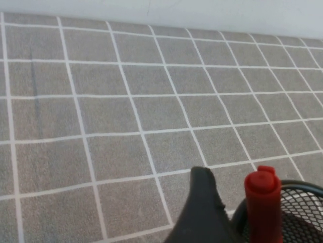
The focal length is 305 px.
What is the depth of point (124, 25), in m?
0.330
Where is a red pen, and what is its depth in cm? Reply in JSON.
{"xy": [262, 202], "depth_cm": 10.7}
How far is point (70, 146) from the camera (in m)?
0.228
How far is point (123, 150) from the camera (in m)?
0.240
